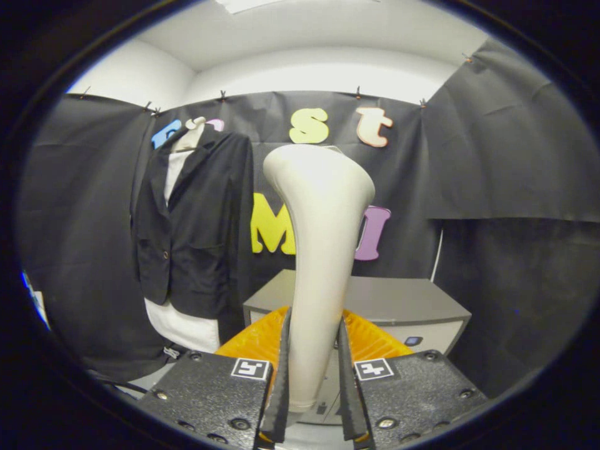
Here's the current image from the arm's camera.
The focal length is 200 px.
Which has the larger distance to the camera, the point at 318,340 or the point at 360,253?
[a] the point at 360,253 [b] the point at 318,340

[a] the point at 360,253

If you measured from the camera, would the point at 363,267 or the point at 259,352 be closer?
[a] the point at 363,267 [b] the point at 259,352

[b] the point at 259,352

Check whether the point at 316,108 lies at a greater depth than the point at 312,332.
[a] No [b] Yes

[b] Yes

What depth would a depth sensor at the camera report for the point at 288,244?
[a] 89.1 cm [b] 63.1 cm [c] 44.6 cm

[a] 89.1 cm

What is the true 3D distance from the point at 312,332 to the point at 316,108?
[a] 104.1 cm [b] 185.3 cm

[a] 104.1 cm

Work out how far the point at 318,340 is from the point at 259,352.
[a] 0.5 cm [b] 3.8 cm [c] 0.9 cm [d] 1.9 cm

[b] 3.8 cm

